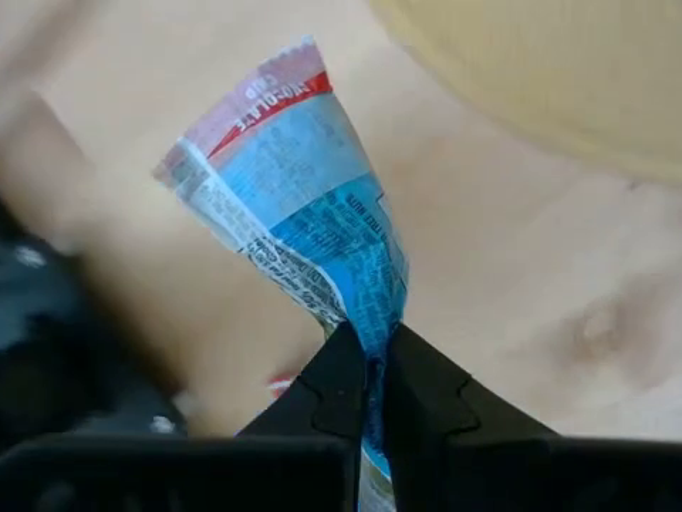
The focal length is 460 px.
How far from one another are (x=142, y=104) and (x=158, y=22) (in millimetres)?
37

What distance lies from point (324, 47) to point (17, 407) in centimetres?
20.2

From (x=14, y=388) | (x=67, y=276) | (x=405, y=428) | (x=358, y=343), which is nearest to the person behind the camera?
(x=405, y=428)

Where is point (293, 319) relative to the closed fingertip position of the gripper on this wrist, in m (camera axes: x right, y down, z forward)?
(-0.025, 0.011, 0.117)

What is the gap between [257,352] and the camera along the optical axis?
233mm

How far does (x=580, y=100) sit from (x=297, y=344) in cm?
16.2

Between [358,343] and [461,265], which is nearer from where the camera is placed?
[358,343]

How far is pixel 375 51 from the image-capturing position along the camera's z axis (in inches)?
7.72

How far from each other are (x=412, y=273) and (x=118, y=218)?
0.491ft

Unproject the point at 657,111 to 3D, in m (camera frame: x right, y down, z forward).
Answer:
(0.122, -0.056, 0.187)

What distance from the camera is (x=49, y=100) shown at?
21.9 centimetres

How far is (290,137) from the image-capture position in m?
0.09

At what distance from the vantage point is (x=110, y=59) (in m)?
0.21

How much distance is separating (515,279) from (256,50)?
0.15 metres

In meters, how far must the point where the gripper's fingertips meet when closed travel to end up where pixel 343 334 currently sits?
0.02

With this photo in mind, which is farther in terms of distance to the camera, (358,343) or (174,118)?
(174,118)

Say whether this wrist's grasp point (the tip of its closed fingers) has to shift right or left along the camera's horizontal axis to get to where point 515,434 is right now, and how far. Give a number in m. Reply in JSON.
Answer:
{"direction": "right", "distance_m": 0.020}

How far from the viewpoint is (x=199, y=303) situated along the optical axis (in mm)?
232

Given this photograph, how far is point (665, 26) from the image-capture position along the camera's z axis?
0.593ft

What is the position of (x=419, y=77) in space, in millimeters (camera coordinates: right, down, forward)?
(33, -75, 196)

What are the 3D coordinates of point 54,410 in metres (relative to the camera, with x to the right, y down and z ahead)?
(-0.127, 0.069, 0.193)

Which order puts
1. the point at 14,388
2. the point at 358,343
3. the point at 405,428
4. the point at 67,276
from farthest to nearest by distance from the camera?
the point at 67,276
the point at 14,388
the point at 358,343
the point at 405,428

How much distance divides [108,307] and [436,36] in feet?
0.68

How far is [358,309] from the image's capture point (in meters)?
0.09

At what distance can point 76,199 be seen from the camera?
8.99 inches

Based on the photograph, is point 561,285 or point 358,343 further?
point 561,285

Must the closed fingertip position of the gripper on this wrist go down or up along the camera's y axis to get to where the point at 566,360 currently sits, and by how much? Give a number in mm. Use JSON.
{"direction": "down", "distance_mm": 27}
